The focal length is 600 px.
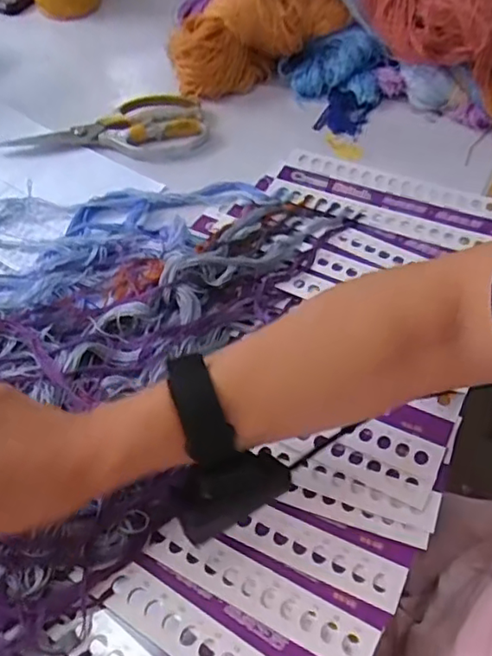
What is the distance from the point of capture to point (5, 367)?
446 millimetres

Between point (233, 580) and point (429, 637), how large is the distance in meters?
0.140

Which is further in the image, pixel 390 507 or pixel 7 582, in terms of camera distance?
pixel 390 507

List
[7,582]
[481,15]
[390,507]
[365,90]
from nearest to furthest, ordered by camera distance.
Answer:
[7,582]
[390,507]
[481,15]
[365,90]

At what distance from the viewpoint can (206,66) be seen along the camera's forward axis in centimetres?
67.6

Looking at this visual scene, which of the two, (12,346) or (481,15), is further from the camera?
(481,15)

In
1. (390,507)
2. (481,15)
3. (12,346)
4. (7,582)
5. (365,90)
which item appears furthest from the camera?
(365,90)

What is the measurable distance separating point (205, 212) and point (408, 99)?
29.8cm

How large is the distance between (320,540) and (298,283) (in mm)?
224

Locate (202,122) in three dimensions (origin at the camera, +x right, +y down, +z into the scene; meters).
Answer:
(-0.047, -0.219, 0.660)

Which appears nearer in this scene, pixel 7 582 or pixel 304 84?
pixel 7 582

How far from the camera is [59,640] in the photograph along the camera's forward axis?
341 millimetres

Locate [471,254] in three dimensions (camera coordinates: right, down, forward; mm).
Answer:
(119, -38, 322)

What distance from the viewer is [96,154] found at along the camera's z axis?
638 millimetres

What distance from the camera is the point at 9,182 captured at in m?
0.618

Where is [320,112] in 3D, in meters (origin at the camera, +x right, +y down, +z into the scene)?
(0.083, -0.241, 0.696)

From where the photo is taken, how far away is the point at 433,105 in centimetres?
69.4

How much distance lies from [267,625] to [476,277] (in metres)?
0.230

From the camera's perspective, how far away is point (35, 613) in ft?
1.104

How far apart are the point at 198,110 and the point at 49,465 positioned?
18.77 inches

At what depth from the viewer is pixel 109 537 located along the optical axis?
374 mm

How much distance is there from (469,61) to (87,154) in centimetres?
40.6

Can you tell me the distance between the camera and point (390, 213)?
22.95 inches
